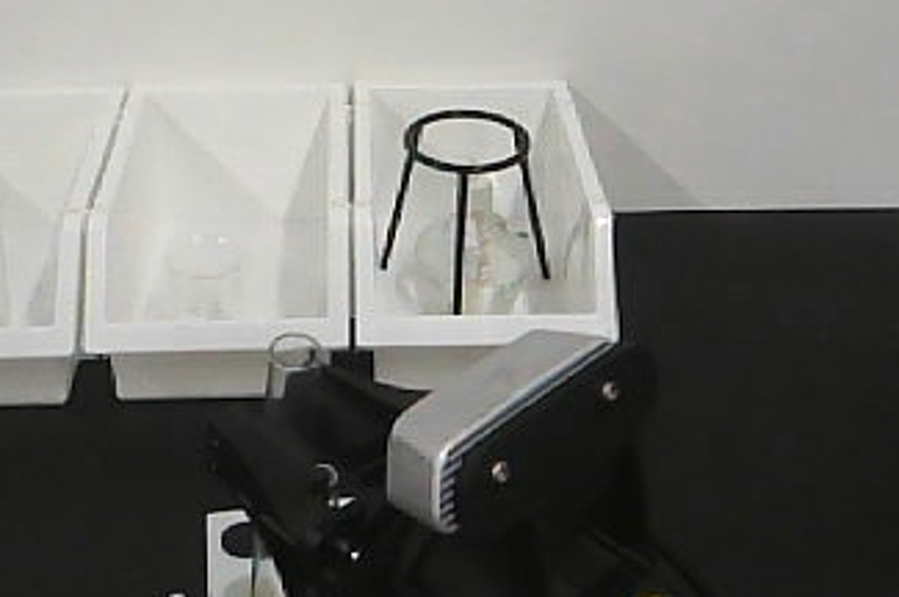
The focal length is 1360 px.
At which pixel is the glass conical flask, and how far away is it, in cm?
(496, 272), 90.5 cm
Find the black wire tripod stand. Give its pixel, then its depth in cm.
(518, 158), 98.8 cm
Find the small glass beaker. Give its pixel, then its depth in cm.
(206, 269), 94.5 cm
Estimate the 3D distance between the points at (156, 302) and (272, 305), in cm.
7.8
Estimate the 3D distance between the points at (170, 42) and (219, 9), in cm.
4.4
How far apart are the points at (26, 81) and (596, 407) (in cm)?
69.0
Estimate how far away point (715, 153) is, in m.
1.011
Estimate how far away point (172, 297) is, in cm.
91.7
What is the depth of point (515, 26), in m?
0.967
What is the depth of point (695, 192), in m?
1.022
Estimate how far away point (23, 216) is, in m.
1.001
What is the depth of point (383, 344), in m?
0.793
